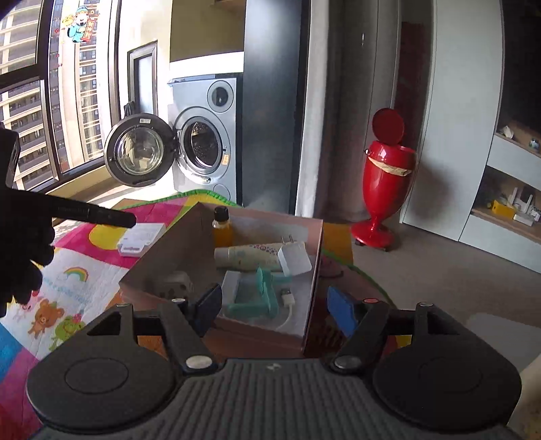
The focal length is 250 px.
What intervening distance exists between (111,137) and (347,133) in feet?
4.66

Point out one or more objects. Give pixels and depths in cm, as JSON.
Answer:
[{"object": "cream tube", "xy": [247, 257], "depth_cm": 34.2}, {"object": "black cap", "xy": [221, 214], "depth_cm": 33.9}, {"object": "washing machine", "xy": [203, 142], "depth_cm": 156.5}, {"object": "white plug adapter", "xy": [294, 261], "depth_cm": 33.1}, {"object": "red pedestal bin", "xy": [385, 183], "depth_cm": 105.4}]

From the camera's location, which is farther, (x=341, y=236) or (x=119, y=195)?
(x=119, y=195)

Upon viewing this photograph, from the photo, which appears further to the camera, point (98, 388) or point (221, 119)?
point (221, 119)

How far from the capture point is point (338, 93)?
1.13 meters

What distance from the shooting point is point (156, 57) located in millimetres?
1358

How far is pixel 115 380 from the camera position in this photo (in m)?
0.04

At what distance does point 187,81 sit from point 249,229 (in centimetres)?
135.9

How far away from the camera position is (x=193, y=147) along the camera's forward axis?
63.99 inches

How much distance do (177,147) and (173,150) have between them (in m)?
0.03

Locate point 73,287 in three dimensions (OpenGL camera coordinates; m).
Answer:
(-0.298, -0.090, -0.281)

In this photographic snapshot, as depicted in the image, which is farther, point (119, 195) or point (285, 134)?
point (119, 195)

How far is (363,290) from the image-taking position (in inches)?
12.97

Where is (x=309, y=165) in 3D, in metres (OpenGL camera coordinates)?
(0.173, 0.306, -1.203)

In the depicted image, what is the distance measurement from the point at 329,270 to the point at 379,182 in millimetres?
865

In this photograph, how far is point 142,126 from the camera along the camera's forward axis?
1360 mm

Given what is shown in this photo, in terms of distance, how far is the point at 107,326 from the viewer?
66mm

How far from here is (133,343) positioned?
58mm
